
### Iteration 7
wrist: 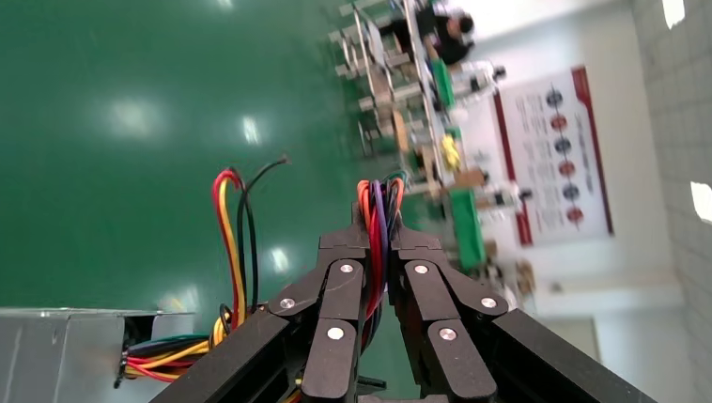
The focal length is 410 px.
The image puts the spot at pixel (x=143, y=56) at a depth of one hundred sixty-six centimetres.
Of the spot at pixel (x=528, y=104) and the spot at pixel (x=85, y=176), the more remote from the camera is the spot at pixel (x=528, y=104).

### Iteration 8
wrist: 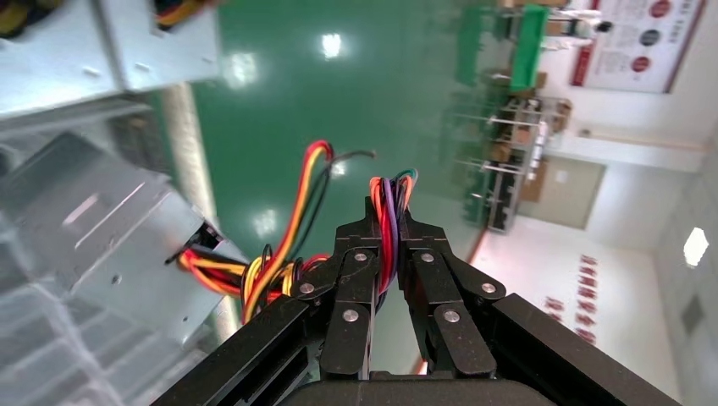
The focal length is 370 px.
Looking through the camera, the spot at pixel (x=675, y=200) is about five hundred twenty centimetres away.
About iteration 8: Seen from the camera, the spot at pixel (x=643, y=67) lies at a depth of four hundred seventy-five centimetres.

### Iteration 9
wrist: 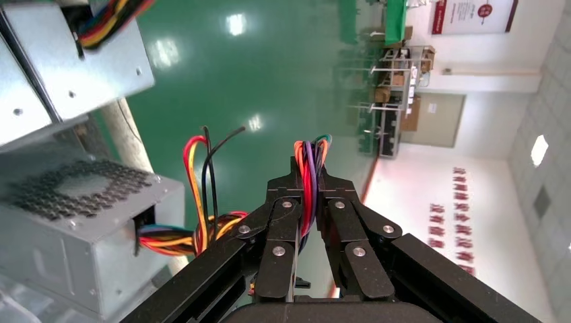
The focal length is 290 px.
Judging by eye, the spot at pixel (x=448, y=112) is five hundred sixty-three centimetres from the camera.
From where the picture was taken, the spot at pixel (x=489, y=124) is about five hundred fifty-three centimetres away.

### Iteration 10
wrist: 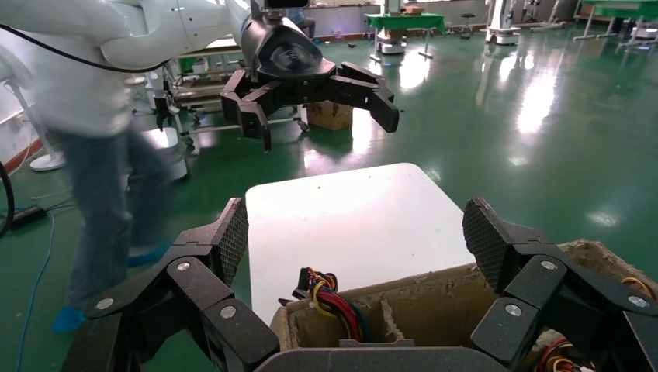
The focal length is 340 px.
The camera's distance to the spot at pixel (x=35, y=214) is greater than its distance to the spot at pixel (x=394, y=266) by one hundred fifty-one centimetres.
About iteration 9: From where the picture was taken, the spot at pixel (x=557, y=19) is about four hundred forty-nine centimetres away.
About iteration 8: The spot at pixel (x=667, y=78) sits four hundred seventy centimetres from the camera.
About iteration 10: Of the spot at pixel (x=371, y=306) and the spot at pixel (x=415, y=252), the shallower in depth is the spot at pixel (x=371, y=306).
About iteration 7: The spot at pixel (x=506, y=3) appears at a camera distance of five hundred seventy centimetres.
